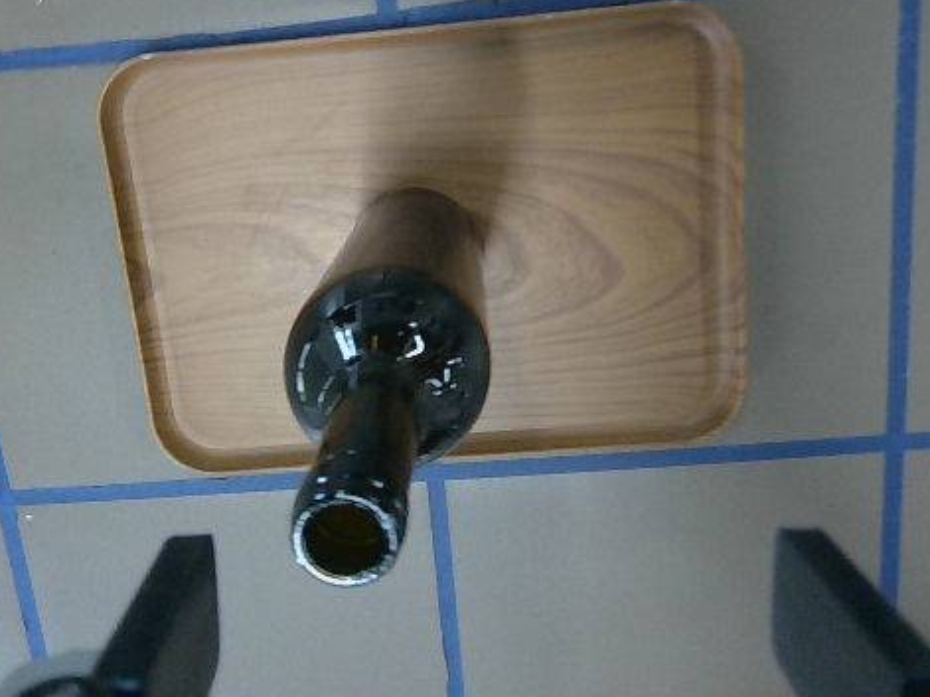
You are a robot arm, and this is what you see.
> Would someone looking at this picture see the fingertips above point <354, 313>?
No
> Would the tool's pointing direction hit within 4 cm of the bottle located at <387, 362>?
Yes
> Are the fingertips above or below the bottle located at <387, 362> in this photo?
Below
